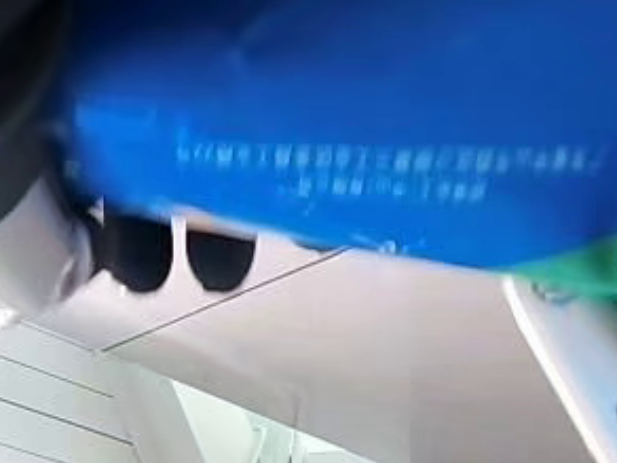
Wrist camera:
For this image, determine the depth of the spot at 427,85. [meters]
0.092 meters

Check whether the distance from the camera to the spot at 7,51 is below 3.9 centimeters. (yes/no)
No

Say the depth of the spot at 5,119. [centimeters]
7.7 centimeters

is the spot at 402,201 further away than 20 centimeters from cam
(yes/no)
No

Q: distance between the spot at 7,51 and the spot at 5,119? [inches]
0.4 inches

